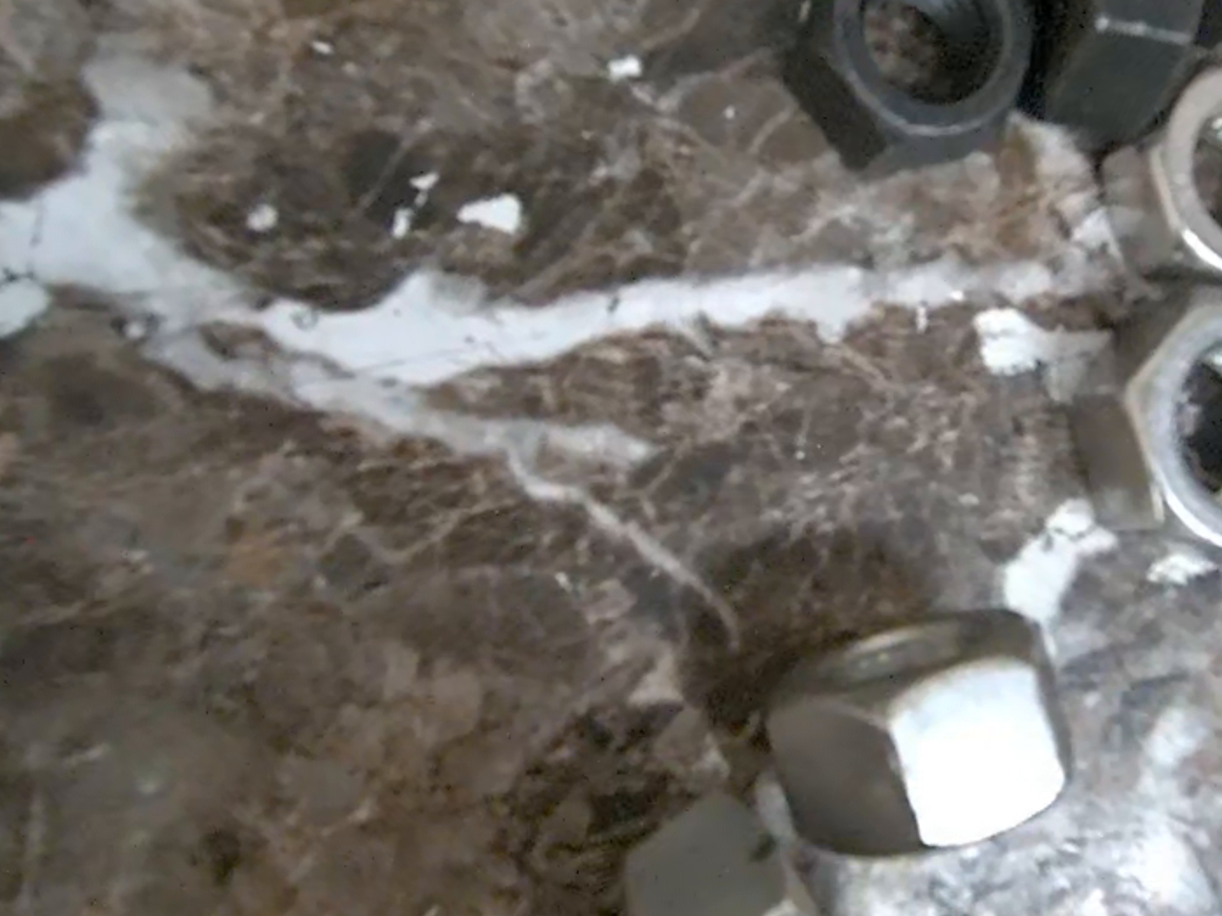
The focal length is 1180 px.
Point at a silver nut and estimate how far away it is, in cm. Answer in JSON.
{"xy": [918, 731], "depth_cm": 9.2}
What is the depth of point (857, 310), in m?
0.120
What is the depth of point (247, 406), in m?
0.106
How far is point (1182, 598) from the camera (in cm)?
12.4
